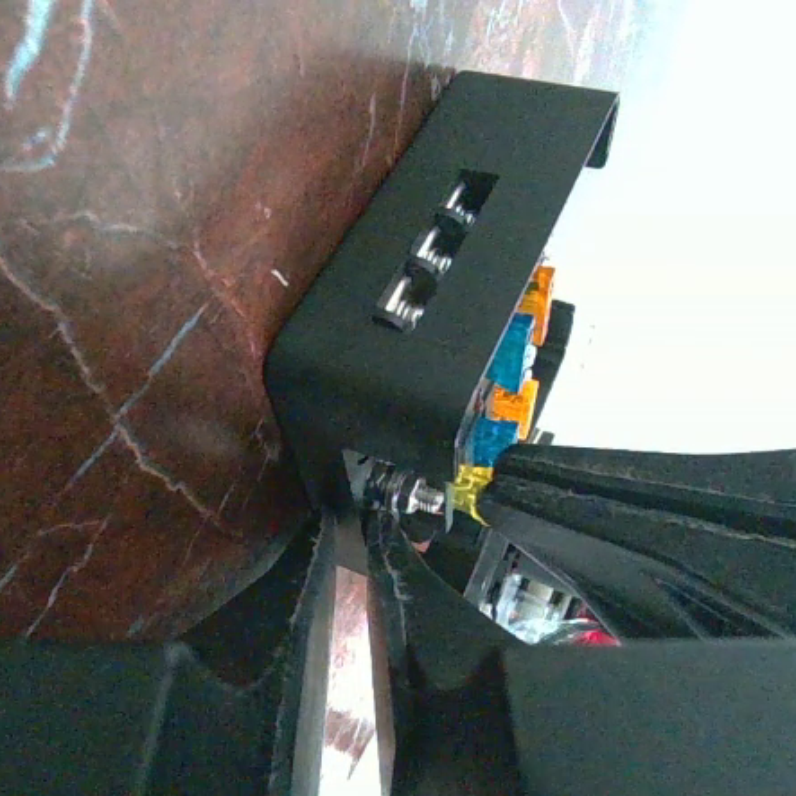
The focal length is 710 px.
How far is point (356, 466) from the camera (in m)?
0.122
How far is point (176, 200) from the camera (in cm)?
7.8
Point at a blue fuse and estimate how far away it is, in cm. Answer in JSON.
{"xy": [507, 367], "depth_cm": 13.5}
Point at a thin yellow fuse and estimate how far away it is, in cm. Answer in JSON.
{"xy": [480, 477], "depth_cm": 15.1}
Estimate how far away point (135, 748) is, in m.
0.033
